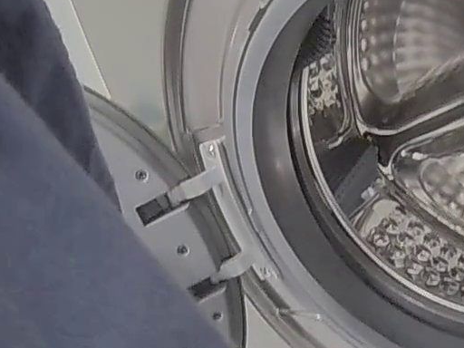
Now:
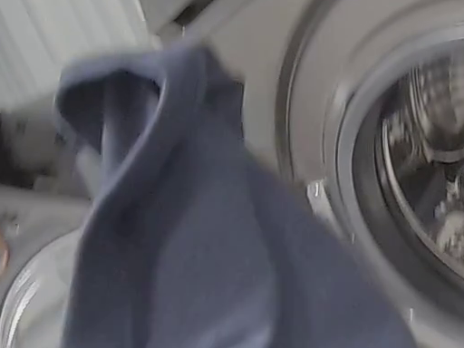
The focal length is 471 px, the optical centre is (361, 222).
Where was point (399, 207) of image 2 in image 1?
[312, 178]
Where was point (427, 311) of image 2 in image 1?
[337, 315]
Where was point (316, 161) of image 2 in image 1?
[212, 108]
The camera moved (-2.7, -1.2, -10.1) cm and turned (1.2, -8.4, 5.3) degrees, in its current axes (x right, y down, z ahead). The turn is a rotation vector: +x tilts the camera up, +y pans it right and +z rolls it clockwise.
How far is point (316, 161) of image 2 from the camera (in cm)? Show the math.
Same point in image 1: (212, 108)
Lens distortion: too large to triangulate
Depth by eye ~ 46.1 cm
